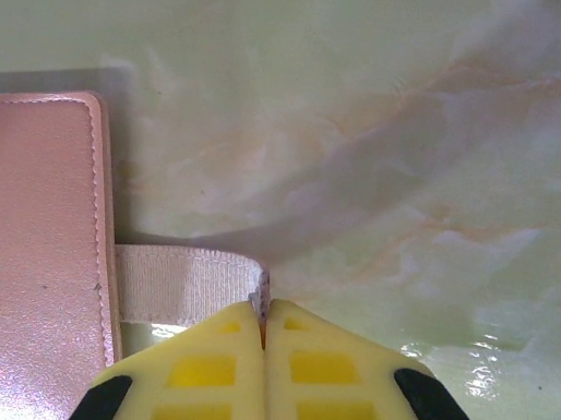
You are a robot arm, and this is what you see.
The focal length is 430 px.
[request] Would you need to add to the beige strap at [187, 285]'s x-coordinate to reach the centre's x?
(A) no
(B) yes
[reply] B
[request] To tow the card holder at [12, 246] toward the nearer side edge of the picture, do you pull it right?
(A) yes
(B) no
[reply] B
